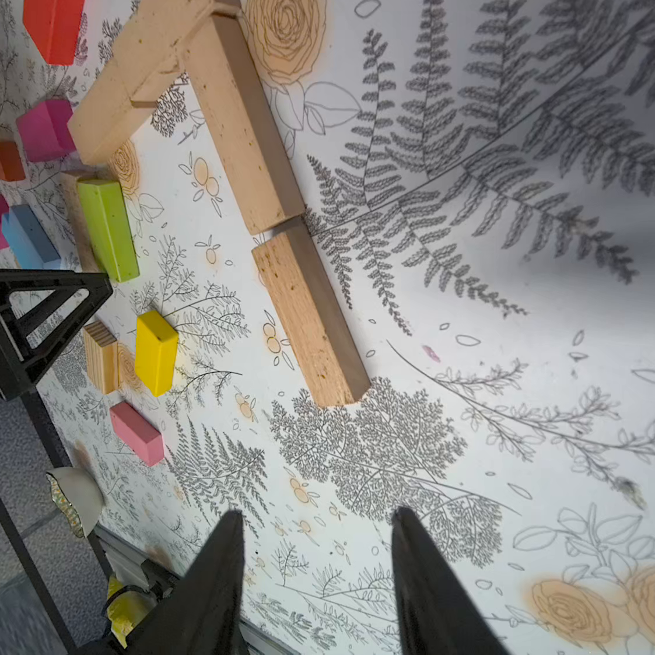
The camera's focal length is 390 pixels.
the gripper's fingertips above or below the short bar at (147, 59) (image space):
below
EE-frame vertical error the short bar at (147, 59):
up: 103 mm
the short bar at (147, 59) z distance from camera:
179 mm
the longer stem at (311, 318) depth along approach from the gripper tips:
87 mm
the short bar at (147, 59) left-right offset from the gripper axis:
left: 78 mm
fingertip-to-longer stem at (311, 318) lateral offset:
left: 2 mm
